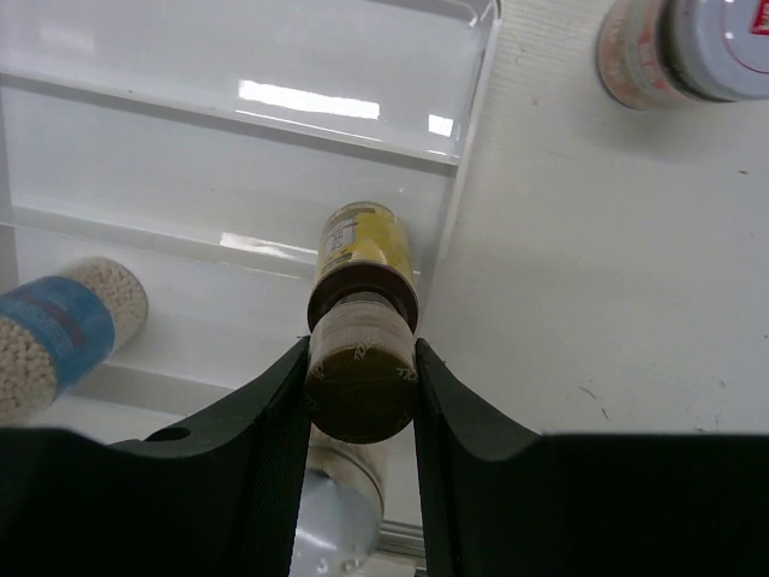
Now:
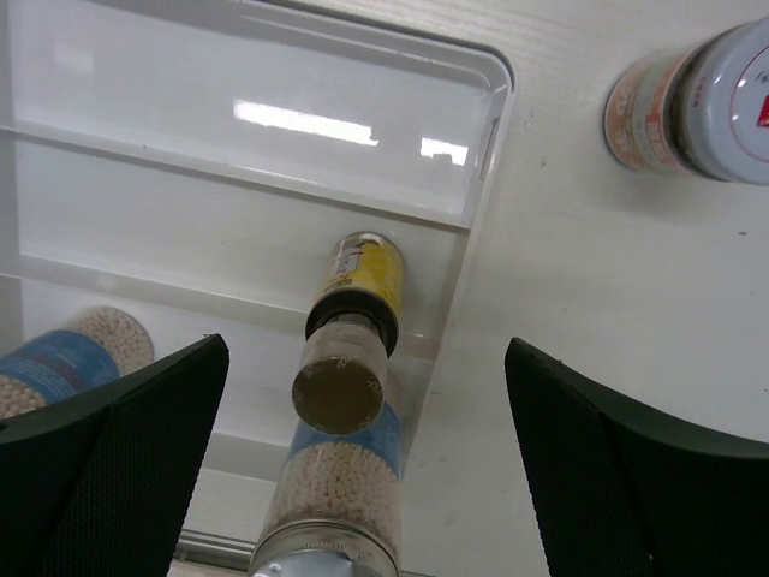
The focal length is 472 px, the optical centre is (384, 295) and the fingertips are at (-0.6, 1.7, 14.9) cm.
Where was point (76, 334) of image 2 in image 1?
[68, 280]
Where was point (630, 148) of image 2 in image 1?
[623, 78]
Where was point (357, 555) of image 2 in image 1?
[339, 478]
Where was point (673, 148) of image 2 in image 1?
[665, 69]
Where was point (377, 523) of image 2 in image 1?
[362, 451]
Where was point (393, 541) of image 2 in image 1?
[377, 469]
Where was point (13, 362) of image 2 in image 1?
[5, 301]
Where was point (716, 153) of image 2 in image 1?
[708, 68]
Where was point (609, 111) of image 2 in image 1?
[602, 41]
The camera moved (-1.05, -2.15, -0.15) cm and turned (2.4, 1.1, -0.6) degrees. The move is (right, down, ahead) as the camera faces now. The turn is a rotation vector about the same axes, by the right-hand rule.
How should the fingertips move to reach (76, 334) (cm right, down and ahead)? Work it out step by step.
In image 1: (68, 280)
Lens distortion: small
Corrected for the turn = (68, 280) rotated by (-2.4, -1.1, 0.6) degrees = (55, 296)
Parallax in y = 296 - 334 = -38 px
Pixels from centre = 296 - 295 = 1 px
Depth = (focal length * move down - pixels from centre * move ahead) / parallax = (472 * (-2.15) - 1 * (-0.15)) / (-38) = (-1014.8 - (-0.15)) / (-38) = -1014.65 / (-38) = 26.7 cm
Right of the camera: about -17.7 cm
Down from the camera: about 2.2 cm
Offset = (right, down, depth) - fingertips = (-17.7, 2.2, 26.7) - (-0.6, 1.7, 14.9) = (-17.1, 0.5, 11.8) cm
Is that point where the fingertips would close? no
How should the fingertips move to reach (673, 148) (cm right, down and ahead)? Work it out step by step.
In image 1: (665, 69)
Lens distortion: small
Corrected for the turn = (665, 69) rotated by (-2.4, -1.1, 0.6) degrees = (650, 98)
Parallax in y = 98 - 148 = -50 px
Pixels from centre = 98 - 295 = -197 px
Depth = (focal length * move down - pixels from centre * move ahead) / parallax = (472 * (-2.15) - (-197) * (-0.15)) / (-50) = (-1014.8 - 29.55) / (-50) = -1044.35 / (-50) = 20.9 cm
Right of the camera: about 13.0 cm
Down from the camera: about -6.6 cm
Offset = (right, down, depth) - fingertips = (13.0, -6.6, 20.9) - (-0.6, 1.7, 14.9) = (13.6, -8.3, 6.0) cm
Is that point where the fingertips would close? no
